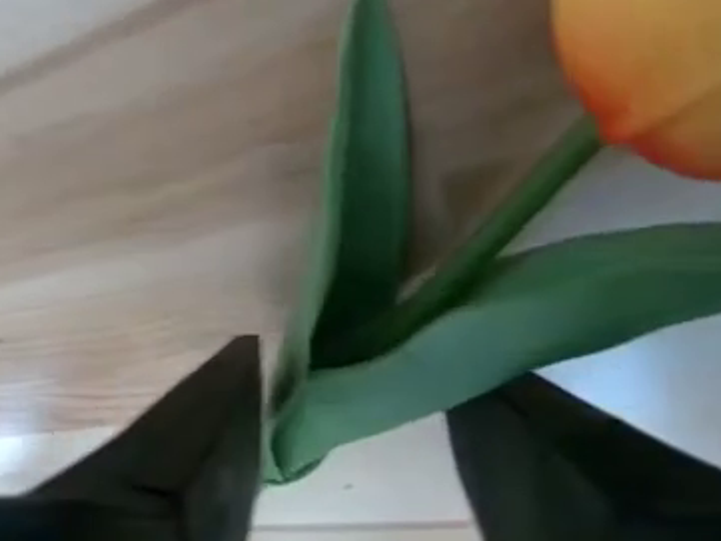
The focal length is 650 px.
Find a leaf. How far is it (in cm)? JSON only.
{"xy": [578, 294], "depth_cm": 8.6}
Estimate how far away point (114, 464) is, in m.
0.06
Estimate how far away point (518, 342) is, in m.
0.09
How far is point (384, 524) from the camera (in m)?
0.16
